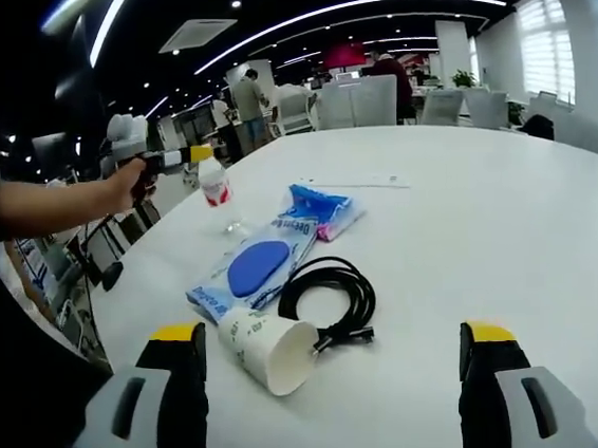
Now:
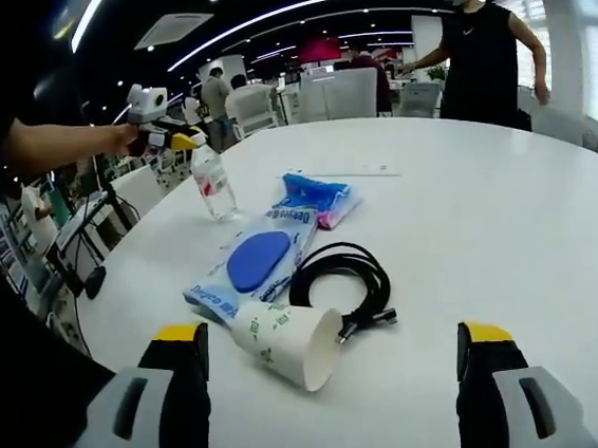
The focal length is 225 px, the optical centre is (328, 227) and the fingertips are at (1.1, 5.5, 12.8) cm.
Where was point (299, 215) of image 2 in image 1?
[300, 225]
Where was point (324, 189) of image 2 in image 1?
[327, 201]
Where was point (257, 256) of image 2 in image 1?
[255, 264]
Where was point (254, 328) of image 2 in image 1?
[233, 331]
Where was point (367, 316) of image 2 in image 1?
[344, 332]
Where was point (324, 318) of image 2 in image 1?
[292, 331]
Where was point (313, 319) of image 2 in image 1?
[281, 331]
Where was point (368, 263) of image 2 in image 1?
[354, 276]
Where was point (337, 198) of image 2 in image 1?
[337, 210]
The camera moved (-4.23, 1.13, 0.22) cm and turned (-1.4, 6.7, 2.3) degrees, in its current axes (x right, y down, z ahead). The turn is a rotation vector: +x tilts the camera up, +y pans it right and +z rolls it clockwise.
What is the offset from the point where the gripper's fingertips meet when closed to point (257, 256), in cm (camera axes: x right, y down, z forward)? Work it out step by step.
Match in image 1: (255, 264)
Lens distortion: small
With the camera's turn undone = (255, 264) rotated by (1.4, -6.7, -2.3) degrees = (227, 264)
Disparity in x = 227 - 257 = -30 px
Pixels from centre = 227 - 328 = -101 px
Depth = (focal length × move right - pixels from centre × move ahead) / disparity = (225 × (-4.23) - (-101) × 0.22) / (-30) = (-951.75 - (-22.22)) / (-30) = -929.53 / (-30) = 31.0 cm
Right of the camera ≈ -10.3 cm
Down from the camera ≈ 4.1 cm
Offset = (right, down, depth) - fingertips = (-10.3, 4.1, 31.0) - (1.1, 5.5, 12.8) = (-11.4, -1.4, 18.2) cm
Is that point where the fingertips would close? no
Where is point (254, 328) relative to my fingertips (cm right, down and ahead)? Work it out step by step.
Match in image 1: (233, 331)
Lens distortion: too large to triangulate
Depth ≈ 16.9 cm
Right of the camera ≈ -6.3 cm
Down from the camera ≈ 8.5 cm
Offset = (right, down, depth) - fingertips = (-6.3, 8.5, 16.9) - (1.1, 5.5, 12.8) = (-7.4, 3.0, 4.1) cm
Is that point where the fingertips would close? no
